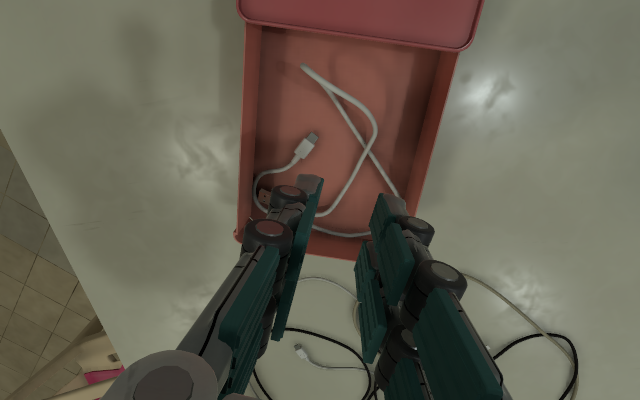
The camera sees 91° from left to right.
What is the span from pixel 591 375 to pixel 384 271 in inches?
18.81

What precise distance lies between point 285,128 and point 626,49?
30.3 cm

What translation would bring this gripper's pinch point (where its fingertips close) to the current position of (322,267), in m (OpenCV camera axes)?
(-0.006, 0.059, 0.227)

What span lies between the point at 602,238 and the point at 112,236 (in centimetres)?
55.4

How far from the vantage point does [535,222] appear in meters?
0.336

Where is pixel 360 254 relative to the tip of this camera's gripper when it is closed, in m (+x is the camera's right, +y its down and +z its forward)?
(0.013, 0.008, 0.020)

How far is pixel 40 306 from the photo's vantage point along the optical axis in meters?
1.393

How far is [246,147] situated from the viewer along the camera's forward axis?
0.248 m

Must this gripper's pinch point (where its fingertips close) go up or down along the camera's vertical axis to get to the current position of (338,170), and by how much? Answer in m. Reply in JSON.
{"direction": "up", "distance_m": 0.047}

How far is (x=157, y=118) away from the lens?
0.324m

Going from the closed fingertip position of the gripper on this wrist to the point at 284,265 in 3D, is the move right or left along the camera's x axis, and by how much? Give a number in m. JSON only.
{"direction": "left", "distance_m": 0.020}

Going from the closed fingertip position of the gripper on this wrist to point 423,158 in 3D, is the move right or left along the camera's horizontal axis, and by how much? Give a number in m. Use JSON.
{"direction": "right", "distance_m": 0.071}

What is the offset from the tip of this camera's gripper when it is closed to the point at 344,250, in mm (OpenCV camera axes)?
(12, 23, 128)

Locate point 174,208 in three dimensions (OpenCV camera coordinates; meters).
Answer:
(-0.166, 0.010, 0.360)

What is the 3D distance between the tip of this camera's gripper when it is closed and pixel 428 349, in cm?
6.8

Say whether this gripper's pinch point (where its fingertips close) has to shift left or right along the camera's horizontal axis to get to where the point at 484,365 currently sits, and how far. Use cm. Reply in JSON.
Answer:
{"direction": "right", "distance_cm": 2.6}

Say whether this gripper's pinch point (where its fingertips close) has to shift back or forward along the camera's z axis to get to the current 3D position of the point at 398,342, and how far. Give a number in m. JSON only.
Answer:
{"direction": "back", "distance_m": 0.043}

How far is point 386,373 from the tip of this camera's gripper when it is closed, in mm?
57

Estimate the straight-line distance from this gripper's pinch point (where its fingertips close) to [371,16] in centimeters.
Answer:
14.4

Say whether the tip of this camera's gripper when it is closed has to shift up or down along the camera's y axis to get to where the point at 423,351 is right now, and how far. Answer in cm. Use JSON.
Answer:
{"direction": "down", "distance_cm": 2.1}
